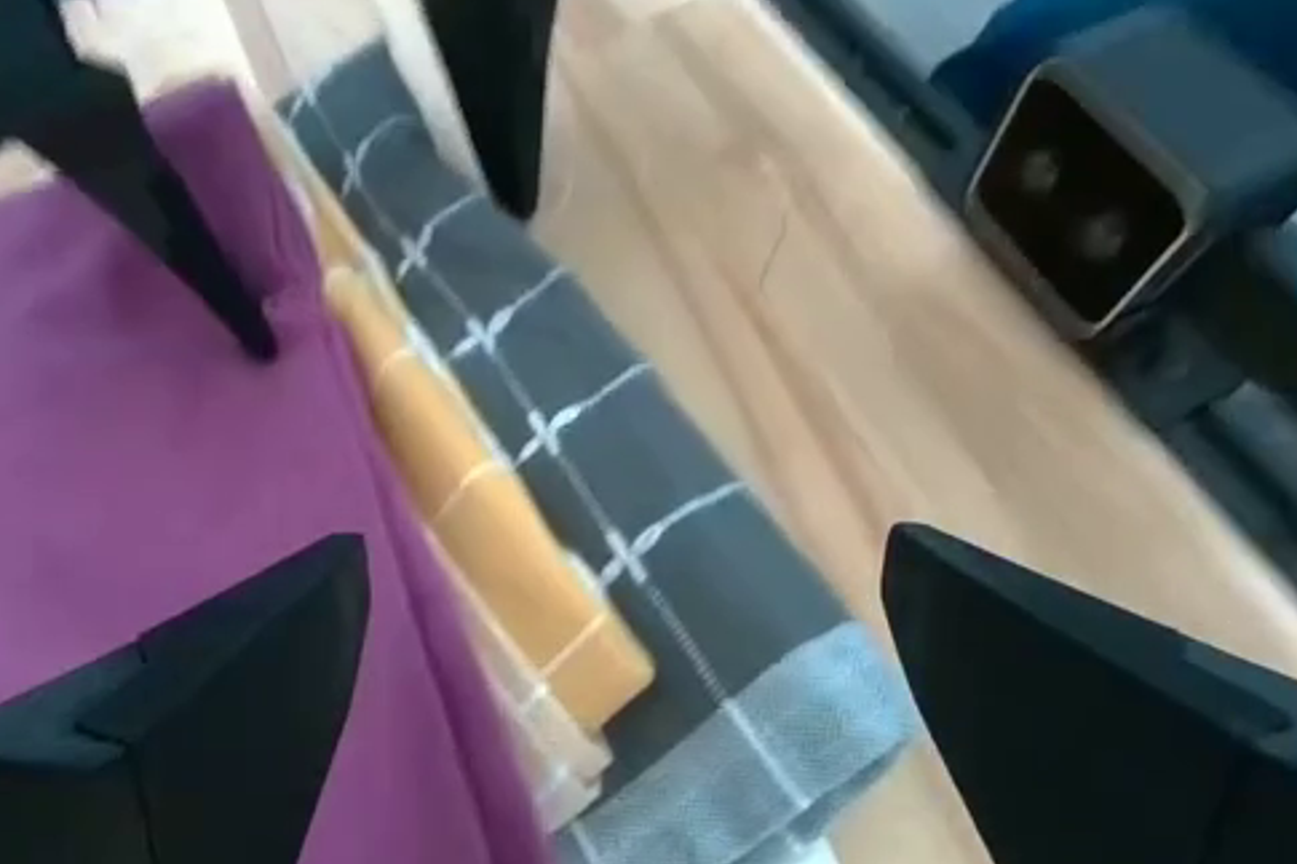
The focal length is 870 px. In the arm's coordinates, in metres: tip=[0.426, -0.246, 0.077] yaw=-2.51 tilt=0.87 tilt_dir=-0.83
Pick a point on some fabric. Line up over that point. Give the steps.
Fabric: pixel (768, 726)
Spot straight below the gripper: (651, 672)
Gap right in the picture ≈ 0.019 m
Gap up in the picture ≈ -0.010 m
Picture right, in the arm's axes = (cos(yaw), sin(yaw)) = (cos(-2.51), sin(-2.51)) = (-0.807, -0.590)
Picture up, in the arm's axes = (-sin(yaw), cos(yaw)) = (0.590, -0.807)
Move = gap right × picture right + gap up × picture up = 0.019 × (-0.807, -0.590) + (-0.010) × (0.590, -0.807) = (-0.021, -0.003) m
Goal = tip + move = (0.426, -0.246) + (-0.021, -0.003) = (0.405, -0.249) m
Distance to move = √((-0.021)² + (-0.003)²) = 0.021 m
Lined up to begin with (within 0.02 m)? 0.021 ≥ 0.02, so no
